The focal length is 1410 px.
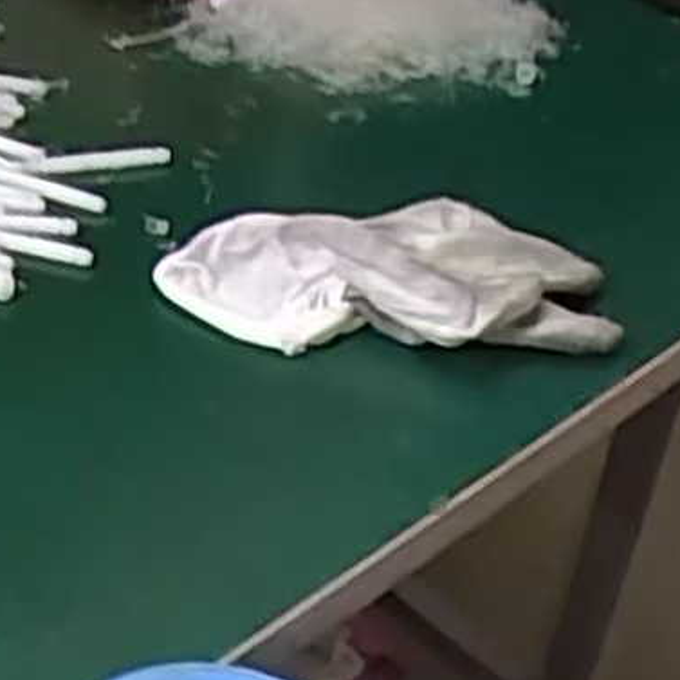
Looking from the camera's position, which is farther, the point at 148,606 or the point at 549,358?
the point at 549,358

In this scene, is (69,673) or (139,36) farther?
(139,36)

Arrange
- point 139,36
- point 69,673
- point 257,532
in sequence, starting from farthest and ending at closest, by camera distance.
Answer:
1. point 139,36
2. point 257,532
3. point 69,673

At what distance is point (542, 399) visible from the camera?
0.479m

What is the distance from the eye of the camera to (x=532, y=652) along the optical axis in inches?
46.01

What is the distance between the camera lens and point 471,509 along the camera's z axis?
435mm

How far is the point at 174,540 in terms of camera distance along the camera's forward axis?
41.0 centimetres

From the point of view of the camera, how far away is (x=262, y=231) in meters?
0.492

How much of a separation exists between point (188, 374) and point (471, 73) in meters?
0.242

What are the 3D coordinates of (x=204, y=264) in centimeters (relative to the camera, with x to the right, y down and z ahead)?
(-4.8, -2.7, 49.7)

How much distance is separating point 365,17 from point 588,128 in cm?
11.5

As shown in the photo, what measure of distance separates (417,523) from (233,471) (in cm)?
6.1

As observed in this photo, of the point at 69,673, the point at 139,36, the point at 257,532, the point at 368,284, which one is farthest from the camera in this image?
the point at 139,36

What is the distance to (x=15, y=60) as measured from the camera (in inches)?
24.68

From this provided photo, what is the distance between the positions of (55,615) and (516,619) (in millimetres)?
813

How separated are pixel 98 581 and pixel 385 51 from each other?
1.086ft

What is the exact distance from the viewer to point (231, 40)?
64.5 centimetres

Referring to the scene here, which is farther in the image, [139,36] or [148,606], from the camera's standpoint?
[139,36]

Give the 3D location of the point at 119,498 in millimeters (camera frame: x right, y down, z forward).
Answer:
(-66, 48, 420)

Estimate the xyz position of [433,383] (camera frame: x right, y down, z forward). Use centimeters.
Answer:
(3.2, 1.5, 48.5)

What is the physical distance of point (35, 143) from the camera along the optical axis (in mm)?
564

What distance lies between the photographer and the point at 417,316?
1.577ft

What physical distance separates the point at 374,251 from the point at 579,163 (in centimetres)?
18.9
